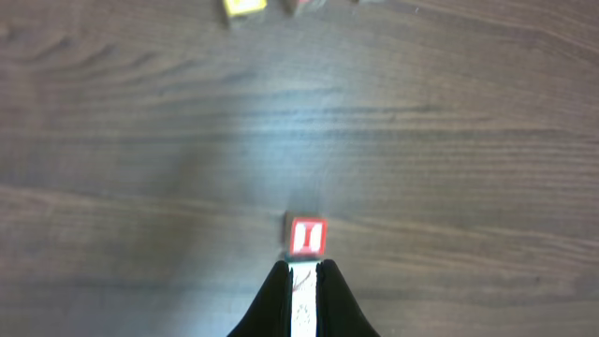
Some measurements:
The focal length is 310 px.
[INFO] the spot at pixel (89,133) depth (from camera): 24.2 centimeters
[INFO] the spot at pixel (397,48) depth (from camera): 29.5 centimeters
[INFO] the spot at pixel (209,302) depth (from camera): 27.2 centimeters
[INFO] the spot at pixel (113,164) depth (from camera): 24.7 centimeters
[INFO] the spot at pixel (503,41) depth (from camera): 32.1 centimeters
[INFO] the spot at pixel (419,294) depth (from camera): 32.0 centimeters
